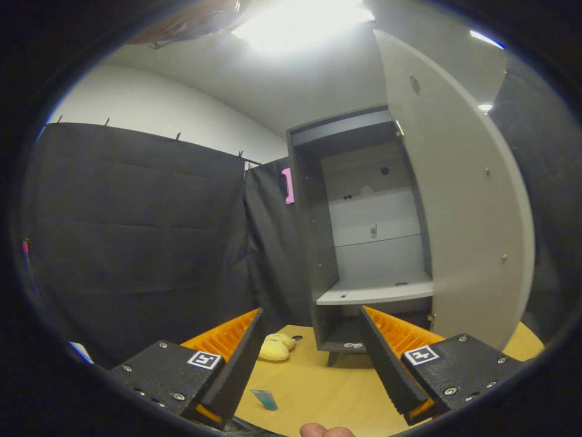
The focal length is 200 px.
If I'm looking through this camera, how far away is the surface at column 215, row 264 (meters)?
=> 1.110
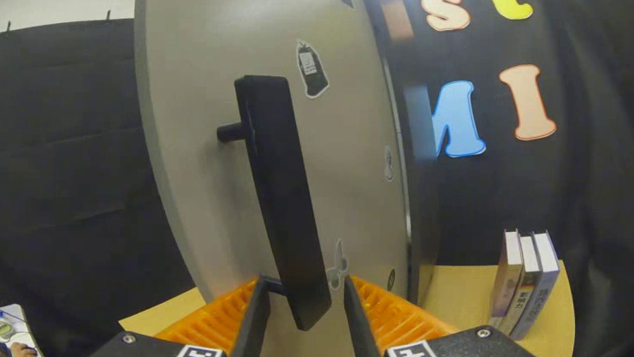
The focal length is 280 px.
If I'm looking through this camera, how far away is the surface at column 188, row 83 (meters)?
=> 0.122
